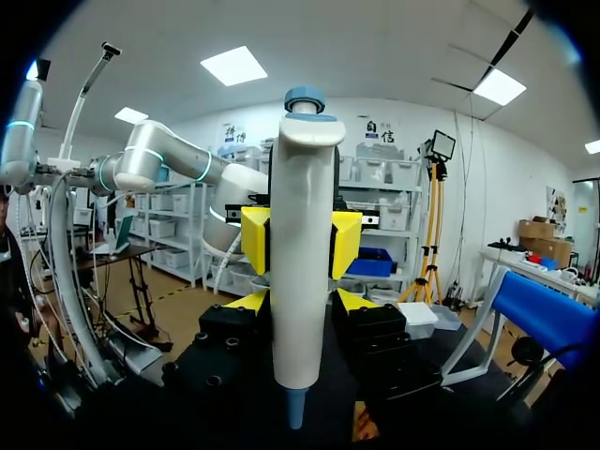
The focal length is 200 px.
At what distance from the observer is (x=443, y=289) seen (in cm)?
198.8

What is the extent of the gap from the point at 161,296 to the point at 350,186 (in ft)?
7.902

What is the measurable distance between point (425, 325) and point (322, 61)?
2248 millimetres

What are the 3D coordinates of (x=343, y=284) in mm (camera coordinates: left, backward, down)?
(-434, -2059, 716)

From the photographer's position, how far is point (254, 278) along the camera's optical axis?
1.967 metres

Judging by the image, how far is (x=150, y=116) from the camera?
2.402 meters

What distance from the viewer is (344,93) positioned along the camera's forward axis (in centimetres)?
214.3

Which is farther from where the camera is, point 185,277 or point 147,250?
point 185,277

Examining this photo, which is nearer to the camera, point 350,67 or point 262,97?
point 350,67

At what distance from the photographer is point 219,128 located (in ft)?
8.721

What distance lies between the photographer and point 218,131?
8.732 feet

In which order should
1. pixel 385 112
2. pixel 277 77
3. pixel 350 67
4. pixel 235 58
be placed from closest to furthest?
pixel 235 58
pixel 350 67
pixel 277 77
pixel 385 112

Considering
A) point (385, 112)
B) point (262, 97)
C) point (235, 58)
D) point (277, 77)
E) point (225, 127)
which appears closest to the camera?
point (235, 58)

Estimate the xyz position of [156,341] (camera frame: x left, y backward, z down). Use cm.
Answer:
(117.9, -100.9, 97.7)

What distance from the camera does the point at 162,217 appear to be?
110.24 inches

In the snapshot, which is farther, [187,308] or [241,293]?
[241,293]

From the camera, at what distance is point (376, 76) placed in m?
1.677

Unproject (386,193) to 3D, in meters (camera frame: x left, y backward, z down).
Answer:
(-0.888, -1.986, -0.276)

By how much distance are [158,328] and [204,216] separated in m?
1.394

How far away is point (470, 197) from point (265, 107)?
3079 mm

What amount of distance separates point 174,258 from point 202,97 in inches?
92.97

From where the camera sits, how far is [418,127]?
2.030 metres

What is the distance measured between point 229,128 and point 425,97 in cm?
279.7
